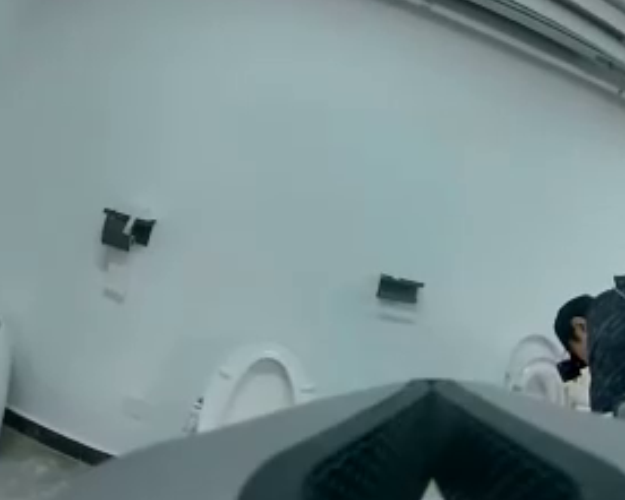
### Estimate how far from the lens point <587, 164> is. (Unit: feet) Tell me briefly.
Somewhere near 4.9 feet.

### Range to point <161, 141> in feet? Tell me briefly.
4.9 feet or so.

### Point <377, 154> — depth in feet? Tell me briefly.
Somewhere near 4.8 feet.

